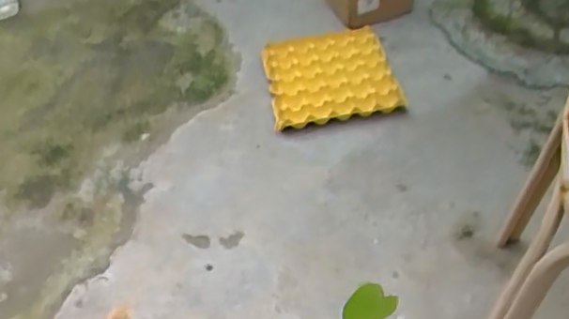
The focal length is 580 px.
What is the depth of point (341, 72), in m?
1.356
